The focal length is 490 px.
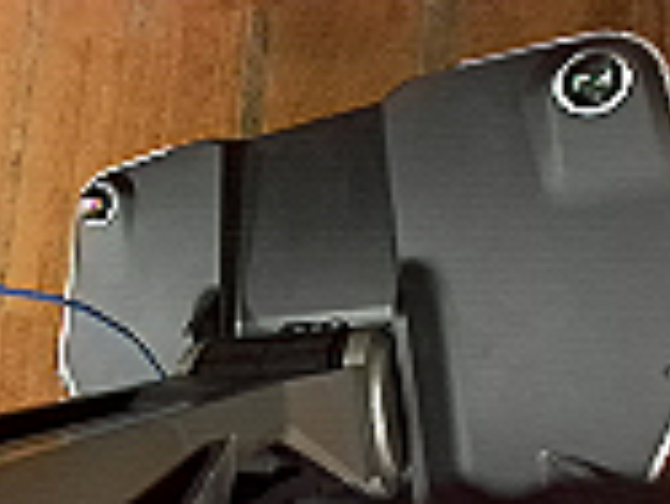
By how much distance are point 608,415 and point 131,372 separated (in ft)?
1.489

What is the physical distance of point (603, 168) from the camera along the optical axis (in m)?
0.388

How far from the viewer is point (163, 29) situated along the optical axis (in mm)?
927

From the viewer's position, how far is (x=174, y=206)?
0.546 meters

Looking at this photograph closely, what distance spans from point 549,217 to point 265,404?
27.6 cm

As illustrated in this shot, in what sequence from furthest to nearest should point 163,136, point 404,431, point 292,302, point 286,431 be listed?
point 163,136, point 292,302, point 404,431, point 286,431

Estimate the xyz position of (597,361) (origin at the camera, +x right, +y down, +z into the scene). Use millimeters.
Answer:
(191, 81, 362)

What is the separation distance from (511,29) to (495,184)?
0.407m

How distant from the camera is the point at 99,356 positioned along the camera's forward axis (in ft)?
1.796

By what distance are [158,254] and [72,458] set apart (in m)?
0.415

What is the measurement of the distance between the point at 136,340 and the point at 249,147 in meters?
0.254

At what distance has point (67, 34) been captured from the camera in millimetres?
1029

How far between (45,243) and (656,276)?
3.418 ft

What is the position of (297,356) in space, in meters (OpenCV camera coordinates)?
(-0.027, 0.074, 0.344)

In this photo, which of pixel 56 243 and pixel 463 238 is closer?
pixel 463 238

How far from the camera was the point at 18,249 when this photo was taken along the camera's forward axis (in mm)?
1013

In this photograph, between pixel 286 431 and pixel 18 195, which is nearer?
pixel 286 431

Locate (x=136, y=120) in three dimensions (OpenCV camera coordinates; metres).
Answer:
(-0.385, -0.256, 0.926)

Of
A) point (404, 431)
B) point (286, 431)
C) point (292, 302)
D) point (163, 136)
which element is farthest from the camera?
point (163, 136)

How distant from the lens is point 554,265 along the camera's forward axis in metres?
0.386

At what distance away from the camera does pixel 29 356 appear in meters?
0.963

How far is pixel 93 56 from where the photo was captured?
3.249 feet
